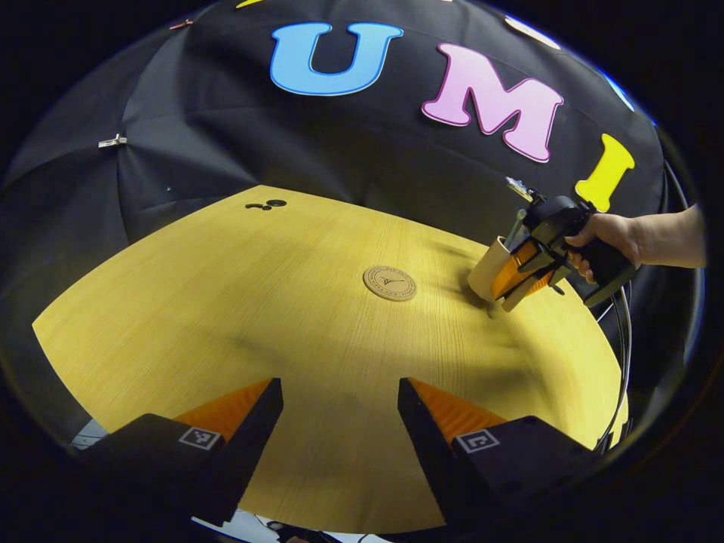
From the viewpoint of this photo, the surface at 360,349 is 252 mm away.
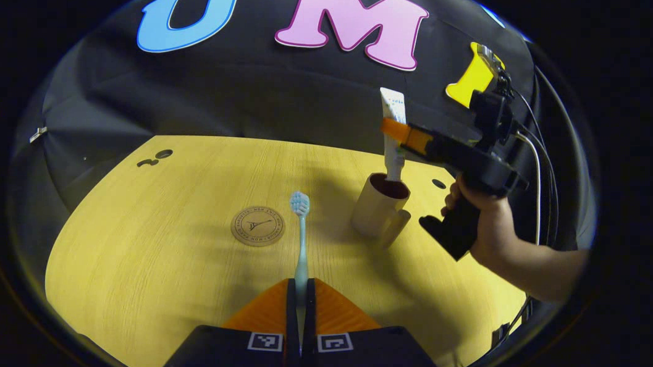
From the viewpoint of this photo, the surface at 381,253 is 305 mm away.
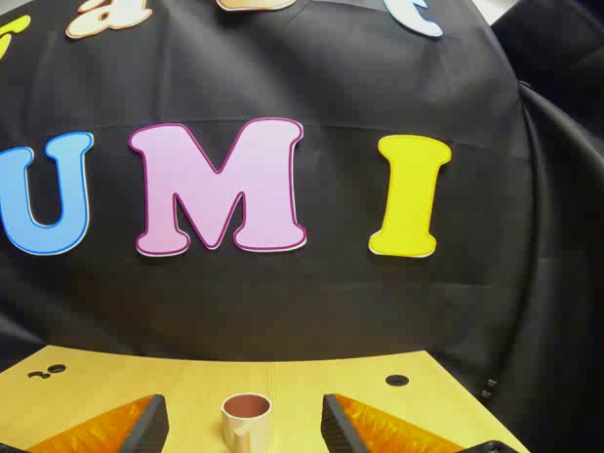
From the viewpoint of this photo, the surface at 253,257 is 643 mm away.
